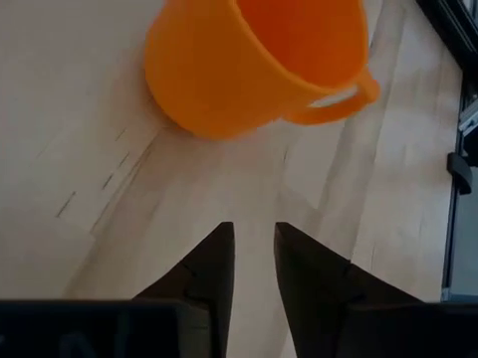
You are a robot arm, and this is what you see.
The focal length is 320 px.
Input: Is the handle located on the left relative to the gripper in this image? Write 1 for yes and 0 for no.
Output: 0
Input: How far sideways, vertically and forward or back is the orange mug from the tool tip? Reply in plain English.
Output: Head 2mm left, 58mm up and 33mm forward.
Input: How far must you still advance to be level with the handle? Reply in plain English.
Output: About 93mm along the axis.
